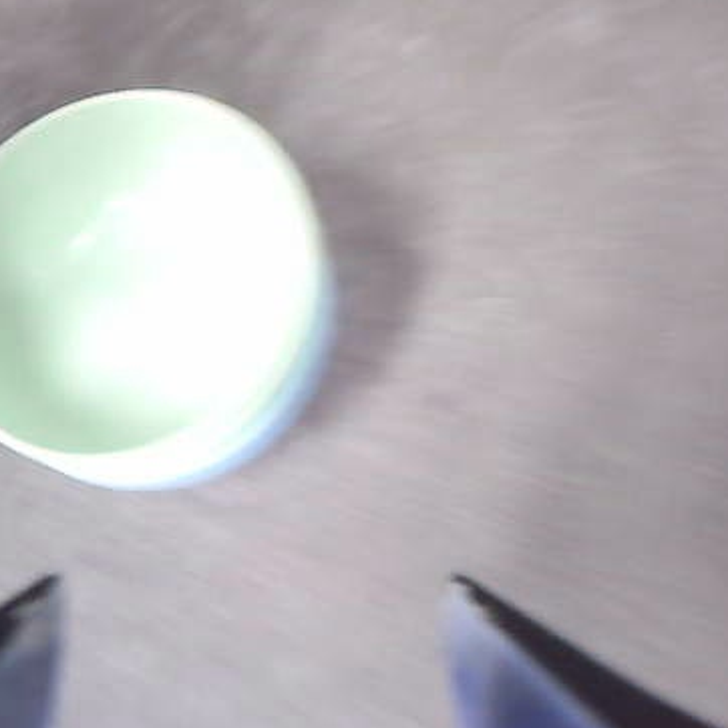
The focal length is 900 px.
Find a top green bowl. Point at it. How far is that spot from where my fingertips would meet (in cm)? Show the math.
Where the fingertips would meet: at (264, 640), depth ≈ 12.3 cm
Top green bowl: at (125, 280), depth ≈ 38.6 cm
Forward = object depth - fingertip depth = 38.6 - 12.3 = 26.3 cm
Right of the fingertips ≈ -5.7 cm
Down from the fingertips ≈ -9.1 cm
Straight-line distance = √(forward² + right² + down²) = √(26.3² + (-5.7)² + (-9.1)²) = 28.4 cm
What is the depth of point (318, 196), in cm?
40.0
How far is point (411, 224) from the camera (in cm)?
38.7
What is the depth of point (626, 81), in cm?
39.0
